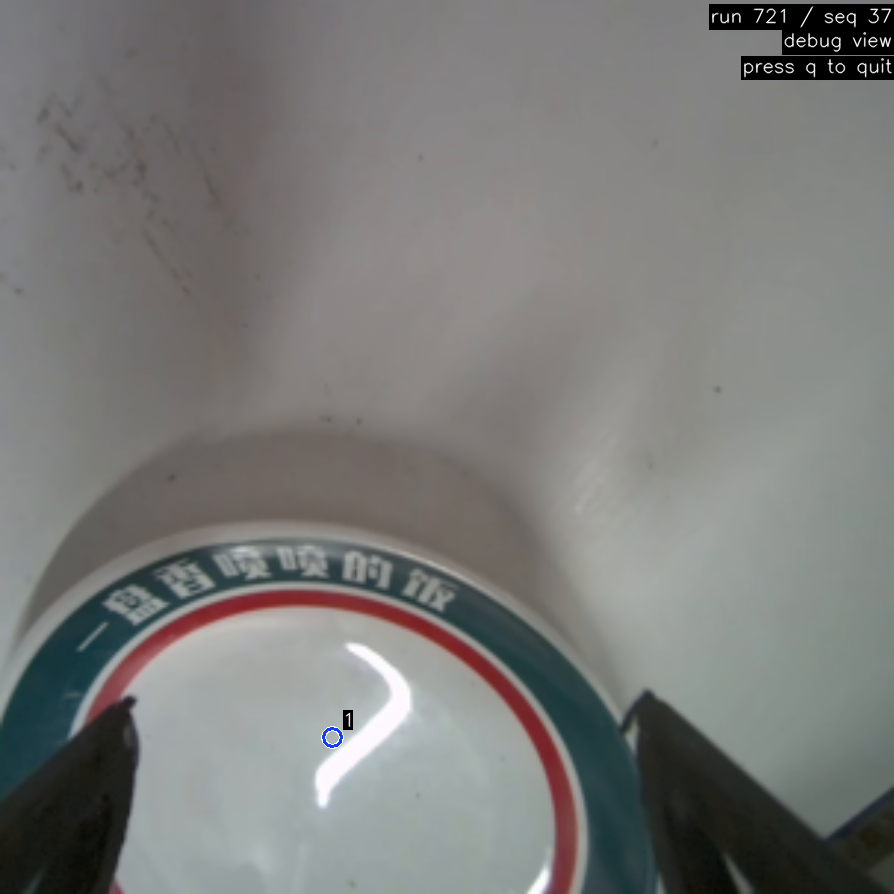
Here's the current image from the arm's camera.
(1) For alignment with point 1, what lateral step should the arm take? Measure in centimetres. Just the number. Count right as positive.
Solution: -1.5
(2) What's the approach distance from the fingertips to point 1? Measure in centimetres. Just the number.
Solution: 3.2
